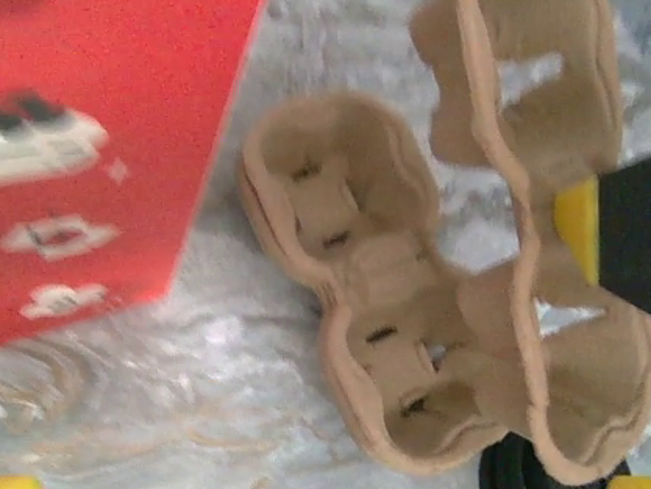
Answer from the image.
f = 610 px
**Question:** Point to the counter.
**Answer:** (120, 421)

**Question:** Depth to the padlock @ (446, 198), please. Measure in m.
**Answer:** Padlock not visible

